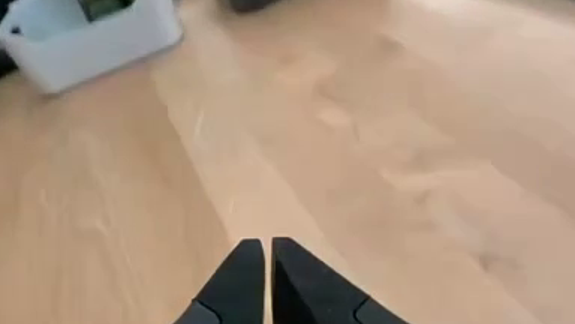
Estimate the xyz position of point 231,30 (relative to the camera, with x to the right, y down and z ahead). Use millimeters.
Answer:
(-62, -142, 521)

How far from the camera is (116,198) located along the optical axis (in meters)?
0.334

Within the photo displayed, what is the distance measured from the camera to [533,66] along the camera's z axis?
1.087ft

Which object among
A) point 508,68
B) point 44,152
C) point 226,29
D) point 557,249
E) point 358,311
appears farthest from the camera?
point 226,29

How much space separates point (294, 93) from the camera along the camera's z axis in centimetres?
38.4

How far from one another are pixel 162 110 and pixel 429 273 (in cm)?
27.6

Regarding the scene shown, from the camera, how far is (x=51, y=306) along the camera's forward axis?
0.874ft

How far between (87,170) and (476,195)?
281 millimetres

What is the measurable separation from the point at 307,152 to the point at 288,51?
152 millimetres

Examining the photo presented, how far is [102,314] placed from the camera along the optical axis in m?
0.254

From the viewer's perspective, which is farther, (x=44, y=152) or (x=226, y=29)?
(x=226, y=29)

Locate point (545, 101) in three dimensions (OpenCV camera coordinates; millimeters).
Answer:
(147, -35, 303)

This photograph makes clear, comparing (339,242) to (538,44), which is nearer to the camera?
(339,242)

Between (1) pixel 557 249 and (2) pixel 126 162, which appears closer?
(1) pixel 557 249

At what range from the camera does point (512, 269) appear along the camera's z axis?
22.2 cm

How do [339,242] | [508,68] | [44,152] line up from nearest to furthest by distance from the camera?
[339,242]
[508,68]
[44,152]

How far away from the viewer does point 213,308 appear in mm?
69

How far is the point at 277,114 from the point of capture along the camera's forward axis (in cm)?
36.6

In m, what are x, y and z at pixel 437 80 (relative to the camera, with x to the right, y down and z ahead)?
(0.100, -0.055, 0.347)

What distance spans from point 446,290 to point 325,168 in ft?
0.354

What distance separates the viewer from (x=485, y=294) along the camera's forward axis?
215mm

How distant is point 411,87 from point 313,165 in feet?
0.313

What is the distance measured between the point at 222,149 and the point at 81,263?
0.412 ft
